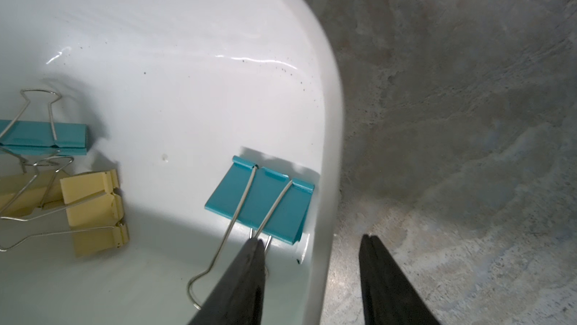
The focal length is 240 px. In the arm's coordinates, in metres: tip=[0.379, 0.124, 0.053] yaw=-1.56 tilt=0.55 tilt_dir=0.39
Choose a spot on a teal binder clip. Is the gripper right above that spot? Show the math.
Teal binder clip: at (24, 137)
Going straight down, the gripper lands at: (305, 289)
Error right in the picture ≈ -0.203 m
Error up in the picture ≈ 0.059 m
Picture right, in the arm's axes = (cos(yaw), sin(yaw)) = (cos(-1.56), sin(-1.56)) = (0.011, -1.000)
Picture up, in the arm's axes = (-sin(yaw), cos(yaw)) = (1.000, 0.011)
Move = error right * picture right + error up * picture up = -0.203 * (0.011, -1.000) + 0.059 * (1.000, 0.011) = (0.057, 0.204) m
New position = tip + move = (0.379, 0.124) + (0.057, 0.204) = (0.436, 0.328) m
Distance to move = sqrt(0.057^2 + 0.204^2) = 0.212 m
Lined up (within 0.02 m)? 0.212 >= 0.02, so no
